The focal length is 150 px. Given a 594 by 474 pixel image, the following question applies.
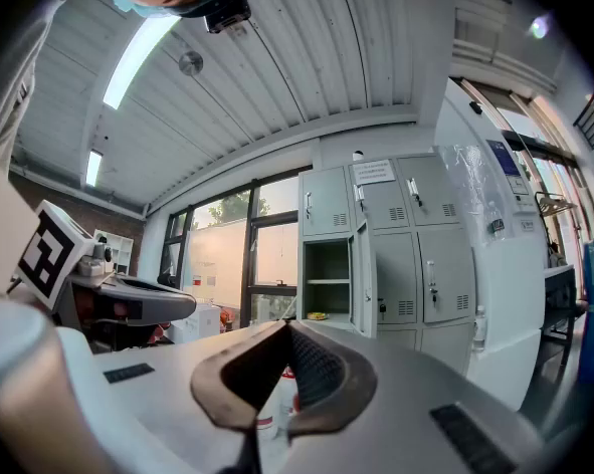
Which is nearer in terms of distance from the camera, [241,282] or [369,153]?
[369,153]

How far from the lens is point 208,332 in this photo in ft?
3.975

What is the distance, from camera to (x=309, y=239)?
32.41 inches

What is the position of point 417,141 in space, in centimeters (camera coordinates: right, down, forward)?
(121.2, -96.9, 115.5)

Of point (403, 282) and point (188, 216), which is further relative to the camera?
point (188, 216)

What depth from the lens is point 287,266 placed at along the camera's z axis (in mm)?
1600

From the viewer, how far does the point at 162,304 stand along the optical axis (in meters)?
0.109

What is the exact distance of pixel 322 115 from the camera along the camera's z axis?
150.8 cm

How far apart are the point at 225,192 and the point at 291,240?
157.7 centimetres

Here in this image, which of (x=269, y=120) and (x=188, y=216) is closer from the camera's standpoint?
(x=269, y=120)

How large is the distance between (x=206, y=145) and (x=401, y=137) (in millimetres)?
2387

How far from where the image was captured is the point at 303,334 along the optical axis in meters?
0.084

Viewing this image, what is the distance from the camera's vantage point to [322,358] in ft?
0.216

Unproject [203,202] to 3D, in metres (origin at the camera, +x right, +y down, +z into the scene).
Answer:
(-1.784, -0.677, 2.592)

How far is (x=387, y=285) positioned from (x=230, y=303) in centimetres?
186.4

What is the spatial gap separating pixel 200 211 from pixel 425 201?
3219 mm

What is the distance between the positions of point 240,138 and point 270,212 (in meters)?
1.088

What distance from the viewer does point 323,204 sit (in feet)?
2.782

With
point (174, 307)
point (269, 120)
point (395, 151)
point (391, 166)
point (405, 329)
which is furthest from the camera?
point (269, 120)

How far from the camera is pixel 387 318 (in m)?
0.574

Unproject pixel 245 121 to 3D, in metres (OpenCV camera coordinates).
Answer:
(-0.597, -1.389, 1.506)

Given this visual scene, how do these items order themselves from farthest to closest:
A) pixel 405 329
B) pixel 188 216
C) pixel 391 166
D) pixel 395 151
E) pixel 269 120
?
pixel 188 216, pixel 269 120, pixel 395 151, pixel 391 166, pixel 405 329

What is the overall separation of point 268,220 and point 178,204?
235.2 cm
